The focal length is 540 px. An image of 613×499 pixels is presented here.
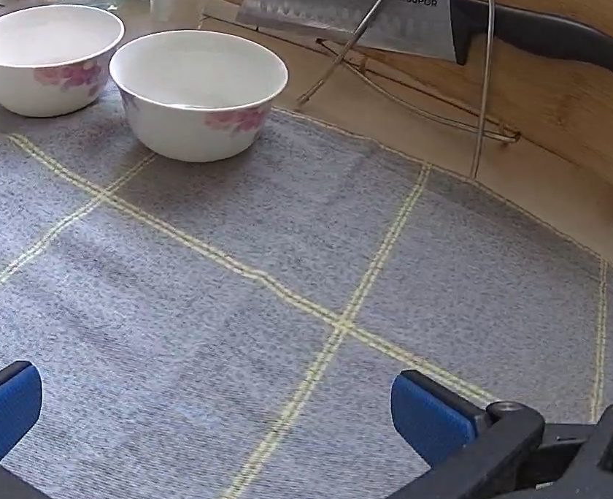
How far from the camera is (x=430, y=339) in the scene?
0.273 meters

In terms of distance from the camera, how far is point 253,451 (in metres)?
0.212

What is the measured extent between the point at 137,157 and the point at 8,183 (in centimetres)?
8.4

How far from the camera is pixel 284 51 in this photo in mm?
483

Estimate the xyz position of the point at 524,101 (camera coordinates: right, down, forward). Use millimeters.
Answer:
(153, -99, 344)

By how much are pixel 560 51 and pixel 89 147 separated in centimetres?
31.3

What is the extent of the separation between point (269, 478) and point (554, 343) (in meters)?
0.183

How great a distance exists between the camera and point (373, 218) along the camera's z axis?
332mm

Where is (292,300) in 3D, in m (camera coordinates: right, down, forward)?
(-0.007, 0.026, 0.274)

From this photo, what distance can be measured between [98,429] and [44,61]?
0.995 feet

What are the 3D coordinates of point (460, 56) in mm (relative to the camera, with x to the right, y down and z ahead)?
(109, -130, 347)

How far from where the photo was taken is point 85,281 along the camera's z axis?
0.835 ft

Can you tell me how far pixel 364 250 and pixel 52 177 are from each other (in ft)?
0.628

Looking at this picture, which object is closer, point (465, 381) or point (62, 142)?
point (465, 381)

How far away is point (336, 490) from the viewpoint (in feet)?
0.677

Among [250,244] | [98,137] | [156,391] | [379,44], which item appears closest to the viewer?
[156,391]

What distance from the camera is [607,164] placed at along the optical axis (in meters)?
0.331

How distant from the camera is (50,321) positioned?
233 millimetres

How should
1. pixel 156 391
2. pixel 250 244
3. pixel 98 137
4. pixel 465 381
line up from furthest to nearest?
pixel 98 137
pixel 250 244
pixel 465 381
pixel 156 391

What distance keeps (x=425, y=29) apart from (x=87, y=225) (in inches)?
10.14

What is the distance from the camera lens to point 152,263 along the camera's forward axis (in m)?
0.270

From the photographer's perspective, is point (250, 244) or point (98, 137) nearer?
point (250, 244)

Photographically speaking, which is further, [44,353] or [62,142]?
[62,142]
